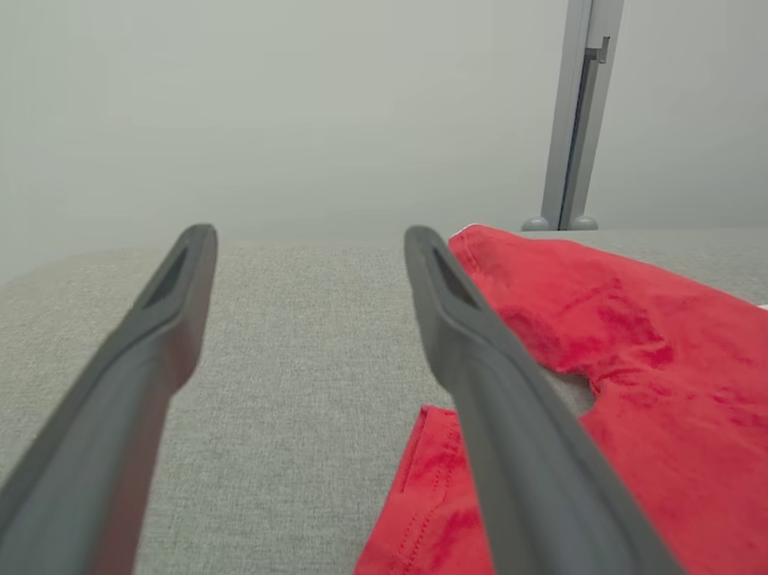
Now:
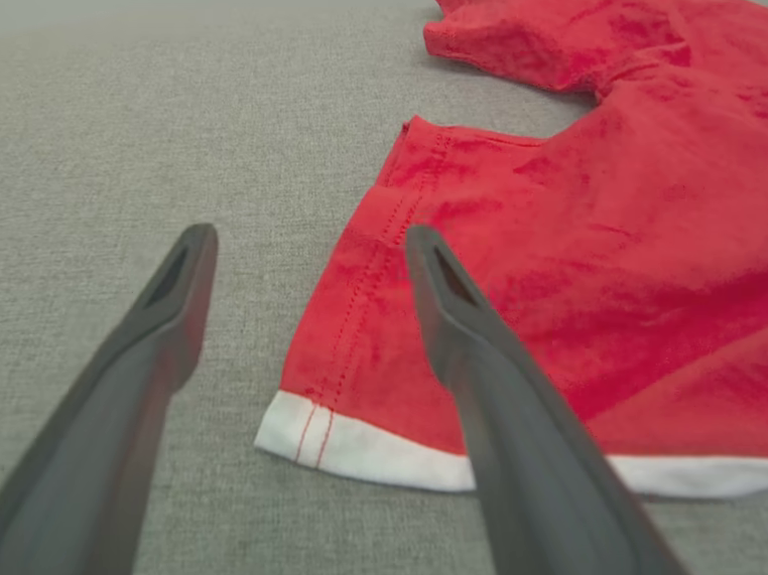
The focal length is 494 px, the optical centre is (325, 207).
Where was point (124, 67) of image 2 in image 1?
hidden
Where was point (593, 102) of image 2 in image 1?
[589, 390]
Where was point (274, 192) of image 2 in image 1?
[308, 476]
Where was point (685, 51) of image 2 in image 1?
[666, 349]
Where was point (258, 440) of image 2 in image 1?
out of view
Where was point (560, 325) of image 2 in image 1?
out of view
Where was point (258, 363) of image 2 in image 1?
out of view
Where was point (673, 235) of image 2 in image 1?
hidden
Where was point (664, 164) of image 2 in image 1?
[647, 481]
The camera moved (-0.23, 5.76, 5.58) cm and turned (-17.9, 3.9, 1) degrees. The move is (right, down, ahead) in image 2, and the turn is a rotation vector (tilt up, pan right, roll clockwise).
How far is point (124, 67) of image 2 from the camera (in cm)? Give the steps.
In image 1: hidden, so can't triangulate
Estimated depth ~ 31.3 cm
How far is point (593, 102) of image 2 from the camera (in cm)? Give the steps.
In image 1: (589, 390)
Lens distortion: small
Corrected for the turn = (589, 390) rotated by (17.9, -3.9, -1) degrees = (535, 221)
Shift in y = 221 - 102 = 119 px
Pixels from centre = 221 - 207 = 14 px
Depth = (focal length * move down - pixels from centre * move ahead) / shift = (494 * 5.76 - 14 * 5.58) / 119 = (2845.44 - 78.12) / 119 = 2767.32 / 119 = 23.3 cm
